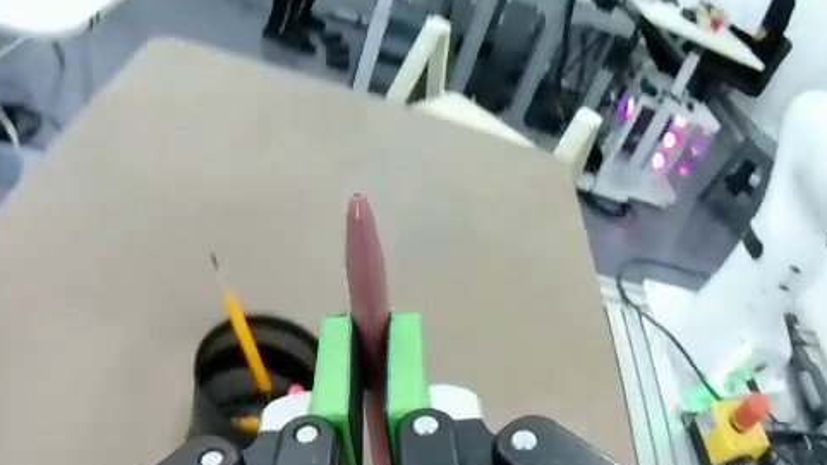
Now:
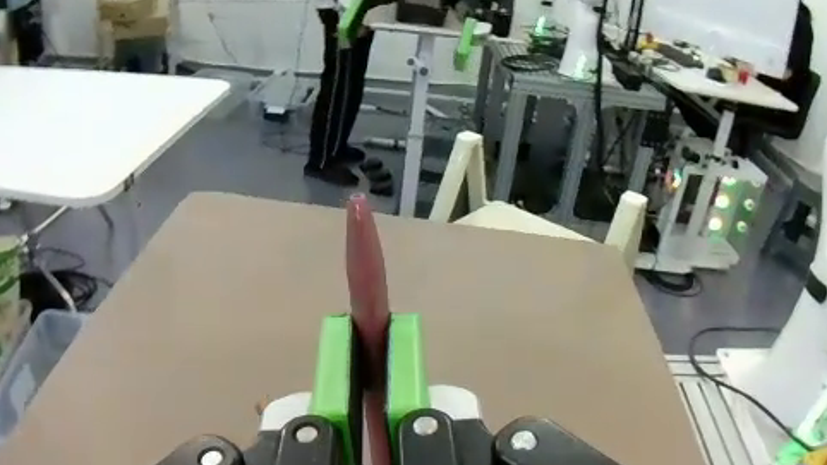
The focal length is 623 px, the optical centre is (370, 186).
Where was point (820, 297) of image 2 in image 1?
[755, 253]
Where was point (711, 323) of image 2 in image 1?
[639, 254]
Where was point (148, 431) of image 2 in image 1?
[91, 277]
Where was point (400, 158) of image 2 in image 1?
[361, 35]
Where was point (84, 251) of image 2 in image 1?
[35, 85]
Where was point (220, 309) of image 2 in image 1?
[173, 161]
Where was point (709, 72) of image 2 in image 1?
[683, 12]
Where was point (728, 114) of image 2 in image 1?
[693, 56]
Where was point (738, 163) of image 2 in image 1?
[693, 106]
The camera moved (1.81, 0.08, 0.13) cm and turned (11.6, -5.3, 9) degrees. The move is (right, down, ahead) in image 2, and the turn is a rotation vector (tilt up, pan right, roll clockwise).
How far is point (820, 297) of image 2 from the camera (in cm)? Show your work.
Match in image 1: (755, 253)
Lens distortion: too large to triangulate
Estimated depth ≈ 59.5 cm
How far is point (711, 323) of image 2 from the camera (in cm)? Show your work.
Match in image 1: (639, 254)
Lens distortion: too large to triangulate
Estimated depth ≈ 221.0 cm
